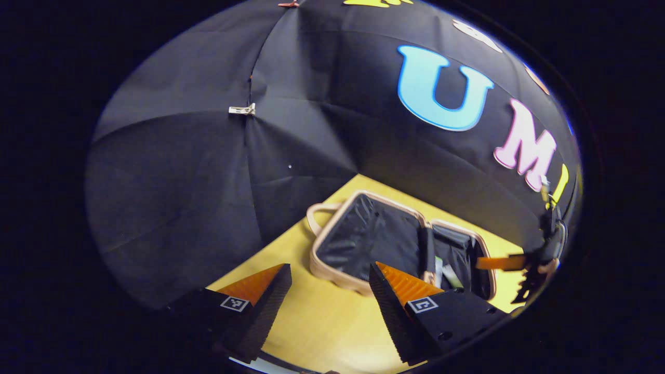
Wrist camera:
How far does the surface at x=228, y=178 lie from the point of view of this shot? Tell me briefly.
Approximately 460 mm.
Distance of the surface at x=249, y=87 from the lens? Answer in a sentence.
Its depth is about 375 mm.
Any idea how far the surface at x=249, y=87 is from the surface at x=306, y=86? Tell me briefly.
Approximately 196 mm.
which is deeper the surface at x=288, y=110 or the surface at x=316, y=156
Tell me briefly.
The surface at x=316, y=156.
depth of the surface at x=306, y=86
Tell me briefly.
About 463 mm.
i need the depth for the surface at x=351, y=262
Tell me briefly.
Maybe 278 mm.
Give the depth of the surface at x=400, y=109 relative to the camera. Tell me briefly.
425 mm from the camera.
